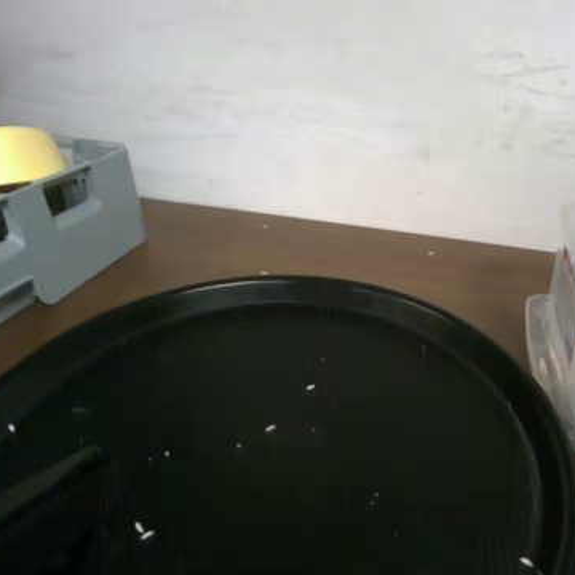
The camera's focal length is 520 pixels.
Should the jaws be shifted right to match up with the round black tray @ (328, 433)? no
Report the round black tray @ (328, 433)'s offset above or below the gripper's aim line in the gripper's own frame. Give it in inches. 5.9 inches down
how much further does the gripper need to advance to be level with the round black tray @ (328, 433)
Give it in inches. 7.4 inches
